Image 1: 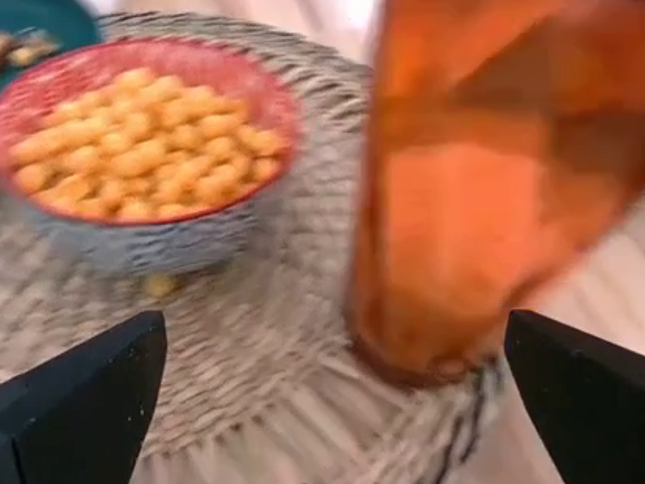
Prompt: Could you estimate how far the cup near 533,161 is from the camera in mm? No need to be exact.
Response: 120

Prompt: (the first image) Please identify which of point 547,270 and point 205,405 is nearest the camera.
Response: point 547,270

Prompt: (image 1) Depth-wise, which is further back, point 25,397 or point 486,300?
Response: point 486,300

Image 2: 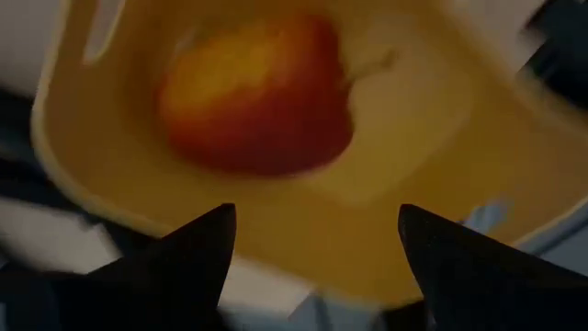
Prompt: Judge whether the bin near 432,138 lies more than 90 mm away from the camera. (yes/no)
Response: yes

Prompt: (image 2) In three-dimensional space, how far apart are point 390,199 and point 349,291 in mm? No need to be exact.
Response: 69

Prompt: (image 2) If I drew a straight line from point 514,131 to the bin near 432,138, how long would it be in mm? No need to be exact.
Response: 45

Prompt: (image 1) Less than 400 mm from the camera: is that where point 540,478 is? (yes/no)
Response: yes

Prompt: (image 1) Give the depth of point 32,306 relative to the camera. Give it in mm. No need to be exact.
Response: 198

